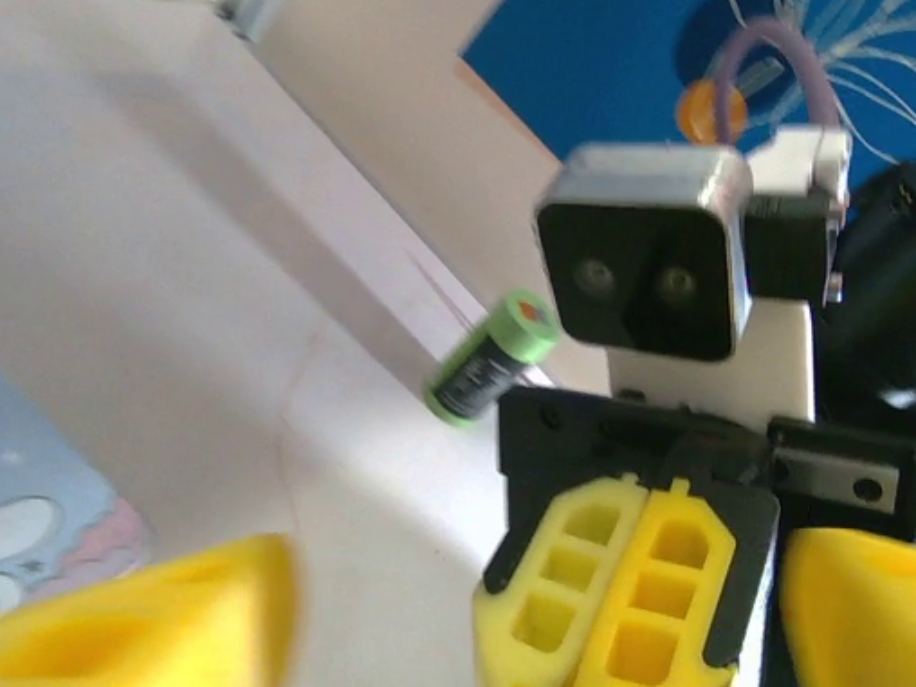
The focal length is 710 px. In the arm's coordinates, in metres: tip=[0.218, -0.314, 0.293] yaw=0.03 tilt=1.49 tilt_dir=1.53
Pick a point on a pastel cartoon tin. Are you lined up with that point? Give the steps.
Pastel cartoon tin: pixel (8, 522)
Going straight down, the gripper lands: below the picture
Error right in the picture ~ -0.074 m
Error up in the picture ~ 0.099 m
Picture right, in the arm's axes = (cos(yaw), sin(yaw)) = (cos(0.03), sin(0.03)) = (1.000, 0.030)
Picture up, in the arm's axes = (-sin(yaw), cos(yaw)) = (-0.030, 1.000)
Move = error right * picture right + error up * picture up = -0.074 * (1.000, 0.030) + 0.099 * (-0.030, 1.000) = (-0.077, 0.097) m
New position = tip + move = (0.218, -0.314) + (-0.077, 0.097) = (0.141, -0.217) m
Length of the move = sqrt((-0.077)**2 + 0.097**2) = 0.124 m
Lined up (within 0.02 m)? 0.124 >= 0.02, so no
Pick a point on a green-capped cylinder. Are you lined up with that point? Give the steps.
Green-capped cylinder: pixel (493, 356)
Going straight down, the gripper lands: below the picture
Error right in the picture ~ 0.108 m
Error up in the picture ~ 0.335 m
Picture right, in the arm's axes = (cos(yaw), sin(yaw)) = (cos(0.03), sin(0.03)) = (1.000, 0.030)
Picture up, in the arm's axes = (-sin(yaw), cos(yaw)) = (-0.030, 1.000)
Move = error right * picture right + error up * picture up = 0.108 * (1.000, 0.030) + 0.335 * (-0.030, 1.000) = (0.098, 0.338) m
New position = tip + move = (0.218, -0.314) + (0.098, 0.338) = (0.316, 0.024) m
Length of the move = sqrt(0.098**2 + 0.338**2) = 0.352 m
Lined up (within 0.02 m)? 0.352 >= 0.02, so no
